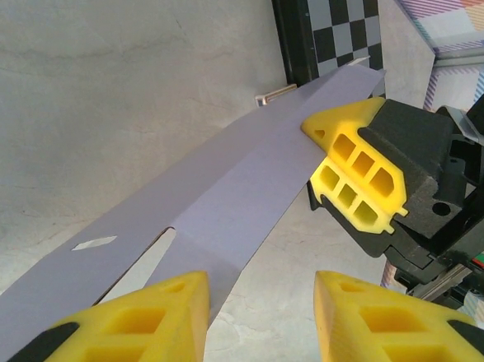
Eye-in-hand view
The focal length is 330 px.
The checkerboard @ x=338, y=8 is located forty-two centimetres from the end effector's fingertips.
